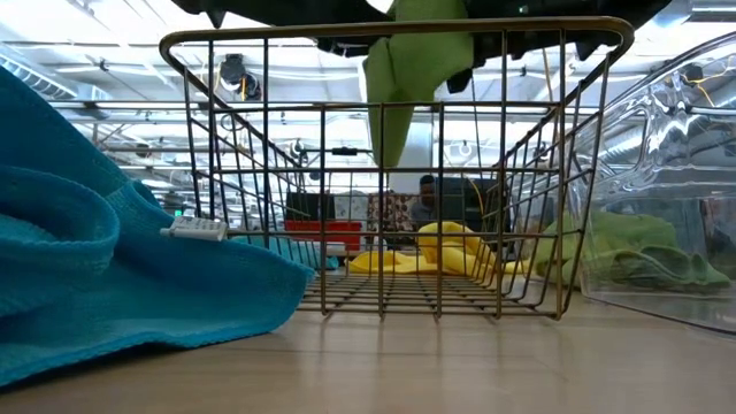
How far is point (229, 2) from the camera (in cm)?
39.2
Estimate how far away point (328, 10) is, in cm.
32.8
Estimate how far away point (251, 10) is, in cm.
39.5
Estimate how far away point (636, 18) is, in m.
0.366
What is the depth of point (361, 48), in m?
0.452
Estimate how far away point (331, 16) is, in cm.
32.9
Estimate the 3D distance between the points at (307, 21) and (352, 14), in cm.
6.4
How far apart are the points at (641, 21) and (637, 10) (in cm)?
1.9
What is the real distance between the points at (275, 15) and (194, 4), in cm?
9.9
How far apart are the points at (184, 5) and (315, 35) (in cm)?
18.8
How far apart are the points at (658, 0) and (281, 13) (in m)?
0.365
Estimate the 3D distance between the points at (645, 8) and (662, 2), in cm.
1.4
